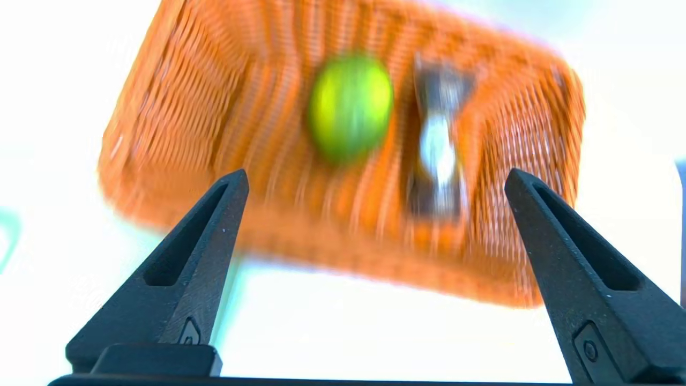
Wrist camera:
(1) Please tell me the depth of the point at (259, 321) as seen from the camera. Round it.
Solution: It's 27 centimeters away.
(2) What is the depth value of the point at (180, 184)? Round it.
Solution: Somewhere near 22 centimeters.
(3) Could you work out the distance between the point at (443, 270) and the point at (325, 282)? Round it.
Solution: Estimated: 11 centimeters.
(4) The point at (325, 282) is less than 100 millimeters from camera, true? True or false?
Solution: false
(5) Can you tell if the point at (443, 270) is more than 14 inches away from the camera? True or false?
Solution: false
